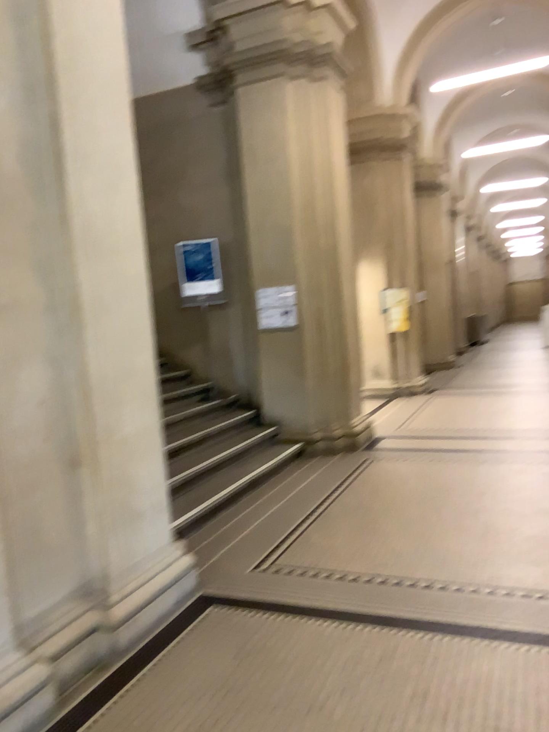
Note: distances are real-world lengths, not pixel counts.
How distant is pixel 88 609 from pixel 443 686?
1.57m

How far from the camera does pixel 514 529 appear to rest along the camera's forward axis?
12.8ft

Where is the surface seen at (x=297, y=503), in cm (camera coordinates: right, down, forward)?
(17, 109, 475)

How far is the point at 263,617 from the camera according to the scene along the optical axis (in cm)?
305

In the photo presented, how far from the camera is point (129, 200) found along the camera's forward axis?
3.10 meters

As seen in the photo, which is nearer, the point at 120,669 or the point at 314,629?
the point at 120,669

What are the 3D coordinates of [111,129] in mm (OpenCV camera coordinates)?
(-814, -1166, 3004)

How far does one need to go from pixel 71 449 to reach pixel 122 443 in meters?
0.29

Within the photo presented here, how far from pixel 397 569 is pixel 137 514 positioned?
1.52 metres

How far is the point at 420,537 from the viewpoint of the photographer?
154 inches

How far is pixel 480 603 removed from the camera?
2.99 m

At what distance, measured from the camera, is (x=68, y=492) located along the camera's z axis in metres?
2.76

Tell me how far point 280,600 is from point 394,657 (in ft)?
2.60

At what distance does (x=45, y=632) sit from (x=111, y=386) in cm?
110

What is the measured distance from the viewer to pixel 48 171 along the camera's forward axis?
105 inches

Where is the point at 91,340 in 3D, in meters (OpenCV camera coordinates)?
(-0.85, -0.11, 2.81)

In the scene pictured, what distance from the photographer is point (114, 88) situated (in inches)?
119

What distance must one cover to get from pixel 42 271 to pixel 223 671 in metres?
1.89

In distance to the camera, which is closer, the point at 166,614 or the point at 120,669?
the point at 120,669

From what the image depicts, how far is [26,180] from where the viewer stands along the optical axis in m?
2.58
